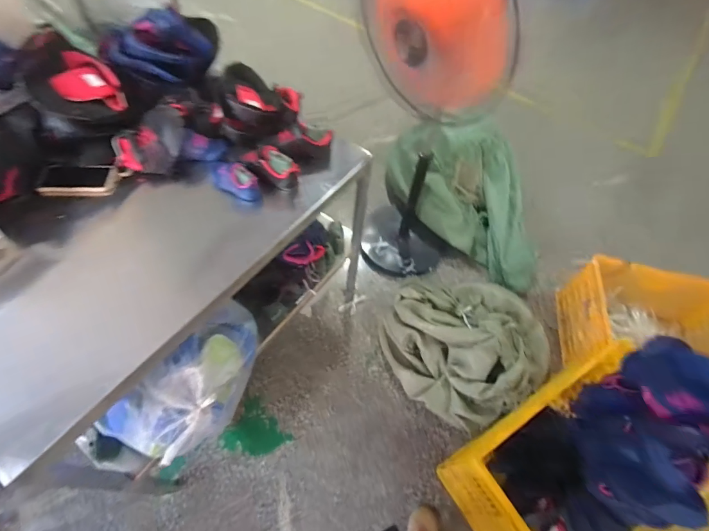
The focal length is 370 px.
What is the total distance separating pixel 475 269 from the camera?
1802 mm

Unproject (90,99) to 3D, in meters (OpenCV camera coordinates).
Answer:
(-0.642, -0.404, 0.895)

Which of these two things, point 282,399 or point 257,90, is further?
point 282,399

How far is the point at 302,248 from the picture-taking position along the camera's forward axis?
3.526 ft

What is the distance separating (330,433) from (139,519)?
650 millimetres

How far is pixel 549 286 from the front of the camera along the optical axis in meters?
1.683

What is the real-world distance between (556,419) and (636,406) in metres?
0.509

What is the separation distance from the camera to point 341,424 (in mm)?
1358

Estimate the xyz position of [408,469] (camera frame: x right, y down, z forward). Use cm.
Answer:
(19.2, 72.2, 129.7)

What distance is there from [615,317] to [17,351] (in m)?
2.006

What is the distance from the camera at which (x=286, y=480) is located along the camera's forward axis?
124.7 cm

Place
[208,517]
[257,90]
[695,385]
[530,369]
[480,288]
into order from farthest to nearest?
1. [480,288]
2. [530,369]
3. [208,517]
4. [257,90]
5. [695,385]

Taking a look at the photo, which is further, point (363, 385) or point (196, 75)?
point (363, 385)

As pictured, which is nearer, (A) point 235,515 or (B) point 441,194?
(A) point 235,515

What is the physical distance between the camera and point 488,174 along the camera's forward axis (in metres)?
1.700

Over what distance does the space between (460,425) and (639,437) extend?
2.117 feet

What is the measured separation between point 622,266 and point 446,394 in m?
0.892

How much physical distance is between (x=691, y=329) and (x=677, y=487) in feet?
3.587

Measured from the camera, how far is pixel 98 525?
114.3 centimetres

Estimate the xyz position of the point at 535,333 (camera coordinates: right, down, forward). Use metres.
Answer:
(0.735, 0.278, 1.494)

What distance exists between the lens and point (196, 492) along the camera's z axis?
4.004 ft

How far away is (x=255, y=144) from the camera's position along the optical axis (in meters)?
1.017

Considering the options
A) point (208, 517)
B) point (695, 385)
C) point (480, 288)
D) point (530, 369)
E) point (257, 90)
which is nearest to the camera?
point (695, 385)
